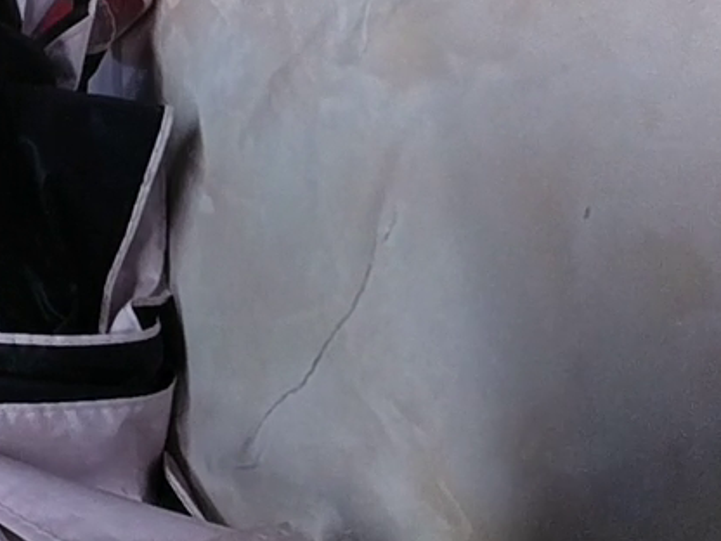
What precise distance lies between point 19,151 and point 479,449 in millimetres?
94

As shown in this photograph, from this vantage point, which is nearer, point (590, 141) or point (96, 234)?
point (590, 141)

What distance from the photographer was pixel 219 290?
119 millimetres

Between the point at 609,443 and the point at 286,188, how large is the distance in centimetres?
6.5

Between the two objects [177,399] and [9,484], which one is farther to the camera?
[177,399]

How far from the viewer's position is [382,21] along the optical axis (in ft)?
0.281

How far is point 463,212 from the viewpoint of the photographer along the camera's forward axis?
0.078 m

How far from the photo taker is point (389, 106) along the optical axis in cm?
8.6

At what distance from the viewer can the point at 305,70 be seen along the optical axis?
0.098 meters

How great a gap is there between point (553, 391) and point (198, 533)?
0.060 metres

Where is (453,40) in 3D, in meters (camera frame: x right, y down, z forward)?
(0.013, -0.030, 0.077)

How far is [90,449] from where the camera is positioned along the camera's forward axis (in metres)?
0.112

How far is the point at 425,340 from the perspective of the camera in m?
0.083

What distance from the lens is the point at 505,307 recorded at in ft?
0.243

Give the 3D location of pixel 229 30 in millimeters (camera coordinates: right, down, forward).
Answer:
(-26, -48, 114)

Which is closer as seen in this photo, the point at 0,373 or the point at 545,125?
the point at 545,125

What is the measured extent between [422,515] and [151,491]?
0.077m

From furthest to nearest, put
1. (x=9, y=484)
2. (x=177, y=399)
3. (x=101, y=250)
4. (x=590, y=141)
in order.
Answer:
(x=177, y=399)
(x=101, y=250)
(x=9, y=484)
(x=590, y=141)

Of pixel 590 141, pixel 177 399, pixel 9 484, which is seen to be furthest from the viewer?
pixel 177 399

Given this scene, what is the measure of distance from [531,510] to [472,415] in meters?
0.015

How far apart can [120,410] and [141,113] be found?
59mm

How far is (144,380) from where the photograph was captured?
0.391 feet

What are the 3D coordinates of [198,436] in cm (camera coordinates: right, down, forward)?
(-3.6, 3.7, 12.9)
